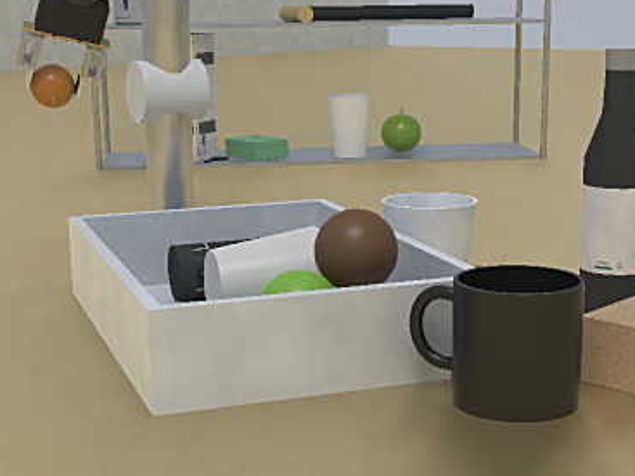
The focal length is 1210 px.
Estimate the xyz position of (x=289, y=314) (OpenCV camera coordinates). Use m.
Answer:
(-0.019, 0.053, 0.850)

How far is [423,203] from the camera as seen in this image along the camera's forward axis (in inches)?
45.41

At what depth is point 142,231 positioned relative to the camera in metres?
1.18

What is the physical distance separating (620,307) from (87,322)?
1.517ft

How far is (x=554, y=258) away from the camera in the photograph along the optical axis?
1304mm

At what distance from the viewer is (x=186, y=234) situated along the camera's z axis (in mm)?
1198

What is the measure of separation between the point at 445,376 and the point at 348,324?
0.09 m

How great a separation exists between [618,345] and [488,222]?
2.163 ft

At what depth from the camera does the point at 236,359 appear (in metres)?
0.84

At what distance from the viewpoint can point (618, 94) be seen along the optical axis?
3.400ft

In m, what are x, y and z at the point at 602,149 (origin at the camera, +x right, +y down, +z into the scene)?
(0.244, -0.075, 1.041)

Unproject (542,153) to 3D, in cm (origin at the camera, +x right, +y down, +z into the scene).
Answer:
(38.3, -14.4, 207.3)

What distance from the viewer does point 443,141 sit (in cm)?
234.9

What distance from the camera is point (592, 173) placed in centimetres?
104.9

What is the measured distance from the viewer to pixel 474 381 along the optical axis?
0.82 meters

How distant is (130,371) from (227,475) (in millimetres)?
202

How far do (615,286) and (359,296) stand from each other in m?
0.30
